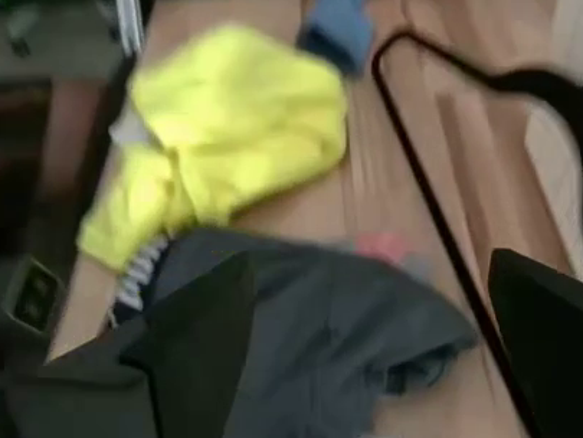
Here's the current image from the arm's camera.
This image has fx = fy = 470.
More than 300 millimeters wide: is that true of the yellow cloth located at 228,131? Answer yes or no.
Answer: No.
I'd like the distance from the camera to the yellow cloth located at 228,131.
Answer: 379 millimeters.
